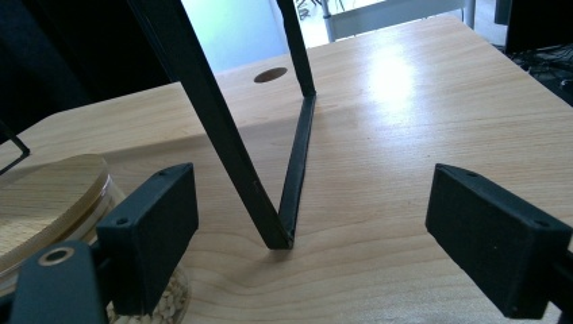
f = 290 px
What's the z-distance of the surface at [222, 49] from the camera, in centimeters?
Answer: 176.9
Point to the table.
Answer: [397, 81]
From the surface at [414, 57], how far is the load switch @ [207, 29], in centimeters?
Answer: Not in frame.
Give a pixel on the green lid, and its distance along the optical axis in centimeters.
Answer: Not in the image.
